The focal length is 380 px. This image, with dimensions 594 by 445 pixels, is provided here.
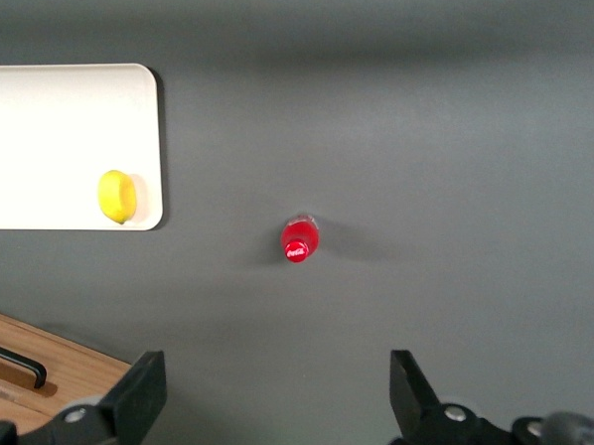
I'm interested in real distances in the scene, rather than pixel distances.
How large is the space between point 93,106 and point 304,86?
0.340 m

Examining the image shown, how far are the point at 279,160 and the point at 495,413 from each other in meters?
0.582

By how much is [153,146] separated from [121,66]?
5.23 inches

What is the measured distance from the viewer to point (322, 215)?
628mm

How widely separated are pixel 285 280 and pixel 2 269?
1.621 ft

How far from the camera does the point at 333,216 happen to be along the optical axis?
627 mm

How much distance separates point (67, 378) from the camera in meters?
0.616

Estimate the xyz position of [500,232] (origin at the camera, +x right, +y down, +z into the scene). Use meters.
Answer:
(0.331, 0.017, 0.619)

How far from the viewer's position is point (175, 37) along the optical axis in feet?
1.949

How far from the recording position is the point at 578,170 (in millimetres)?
600

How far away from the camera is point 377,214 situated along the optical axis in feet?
2.046

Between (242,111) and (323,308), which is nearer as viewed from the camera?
(242,111)

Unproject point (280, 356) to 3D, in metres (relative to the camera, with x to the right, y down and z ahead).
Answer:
(-0.029, 0.234, 0.667)

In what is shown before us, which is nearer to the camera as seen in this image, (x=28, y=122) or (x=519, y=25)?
(x=519, y=25)

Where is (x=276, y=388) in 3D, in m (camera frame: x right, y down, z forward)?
(-0.036, 0.296, 0.676)

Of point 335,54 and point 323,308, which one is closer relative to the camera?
point 335,54

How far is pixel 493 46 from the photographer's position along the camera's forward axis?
1.891 feet

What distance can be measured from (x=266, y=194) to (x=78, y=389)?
17.26 inches

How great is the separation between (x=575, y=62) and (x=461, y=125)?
190mm

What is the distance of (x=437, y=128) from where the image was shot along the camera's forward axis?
0.599 m

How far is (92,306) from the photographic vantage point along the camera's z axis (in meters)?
0.663
